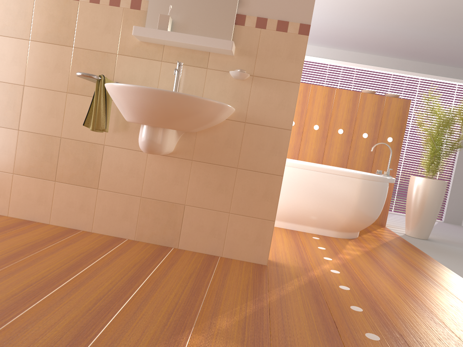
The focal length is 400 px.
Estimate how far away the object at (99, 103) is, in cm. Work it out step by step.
Opposite edges: (104, 75), (94, 131)
Actual size ≈ 31.0 cm
Size in the image = √((104 - 94)² + (131 - 75)²) = 57 px
Depth = focal length · actual size / size in the image = 400 · 31.0 / 57 = 217.5 cm
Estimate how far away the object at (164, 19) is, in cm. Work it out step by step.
Opposite edges: (170, 5), (167, 30)
Actual size ≈ 14.5 cm
Size in the image = √((170 - 167)² + (30 - 5)²) = 25 px
Depth = focal length · actual size / size in the image = 400 · 14.5 / 25 = 232.0 cm
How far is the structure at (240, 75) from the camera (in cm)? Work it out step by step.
Opposite edges: (229, 72), (249, 76)
Actual size ≈ 11.5 cm
Size in the image = √((249 - 229)² + (76 - 72)²) = 20 px
Depth = focal length · actual size / size in the image = 400 · 11.5 / 20 = 230.0 cm
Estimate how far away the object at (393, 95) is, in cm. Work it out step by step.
Opposite edges: (384, 94), (399, 96)
Actual size ≈ 17.3 cm
Size in the image = √((399 - 384)² + (96 - 94)²) = 15 px
Depth = focal length · actual size / size in the image = 400 · 17.3 / 15 = 461.3 cm
